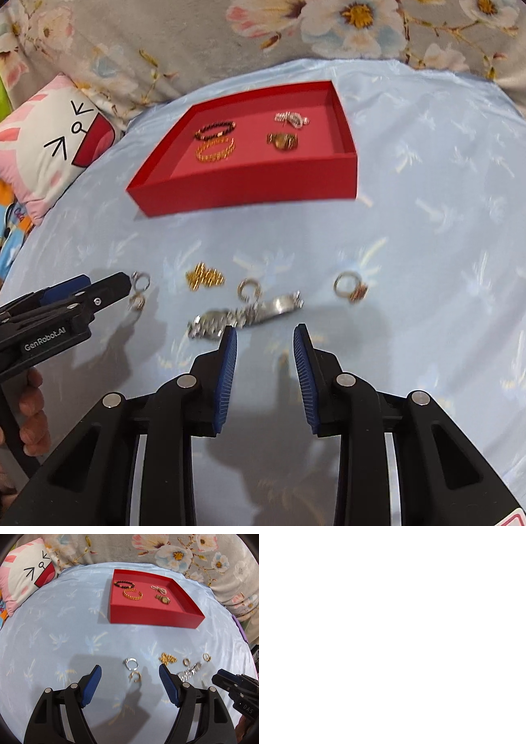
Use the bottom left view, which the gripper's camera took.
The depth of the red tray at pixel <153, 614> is 19 cm.
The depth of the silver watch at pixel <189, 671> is 16 cm.
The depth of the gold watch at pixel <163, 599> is 28 cm.
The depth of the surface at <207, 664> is 18 cm.
